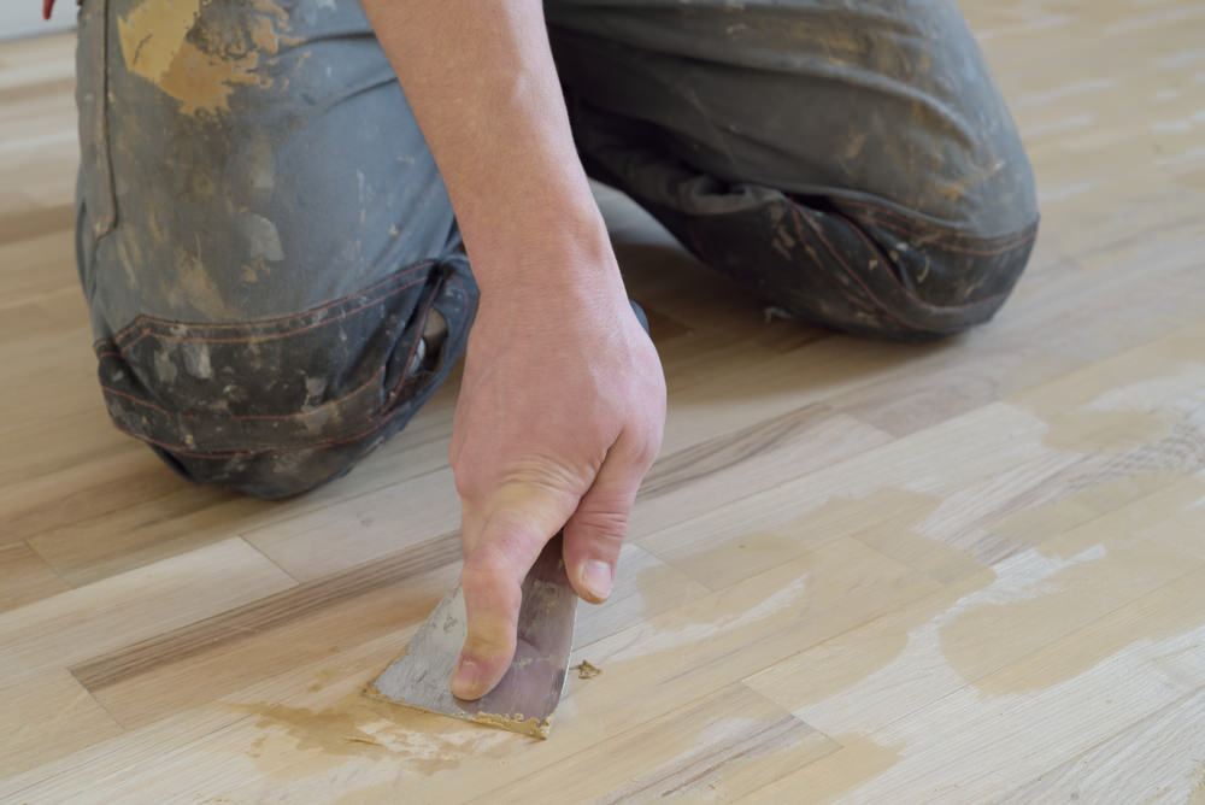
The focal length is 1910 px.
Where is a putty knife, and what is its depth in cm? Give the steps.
Location: (519, 679)
Endpoints: (382, 700), (575, 613)
Span in pixels = √((575 - 382)² + (700 - 613)²) = 212 px
Physical span ≈ 8.5 cm
Depth = focal length · physical span / span in pixels = 1910 · 8.5 / 212 = 76.6 cm
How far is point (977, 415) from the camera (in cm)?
97.5
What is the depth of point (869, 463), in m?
0.925
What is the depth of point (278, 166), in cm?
88.5
